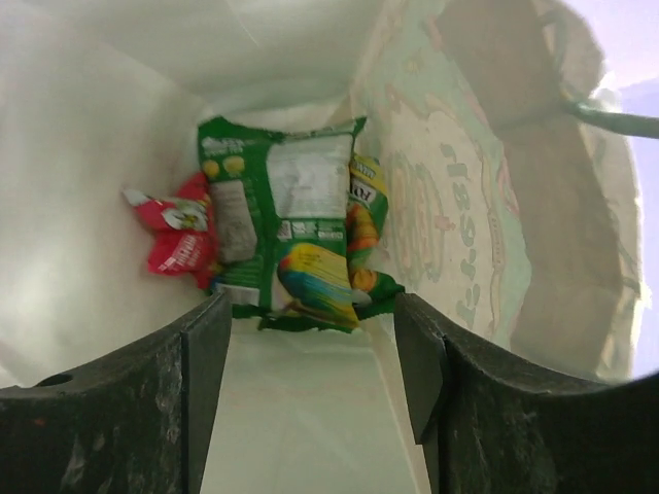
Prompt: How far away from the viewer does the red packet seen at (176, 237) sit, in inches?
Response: about 11.2 inches

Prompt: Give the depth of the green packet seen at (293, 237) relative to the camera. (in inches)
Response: about 11.7 inches

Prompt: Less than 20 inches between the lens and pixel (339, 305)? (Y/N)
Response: Y

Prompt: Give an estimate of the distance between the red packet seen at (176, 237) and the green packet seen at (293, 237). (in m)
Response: about 0.083 meters

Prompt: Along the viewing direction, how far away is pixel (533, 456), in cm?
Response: about 5.7 centimeters

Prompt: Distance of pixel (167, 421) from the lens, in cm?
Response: about 8.7 centimeters

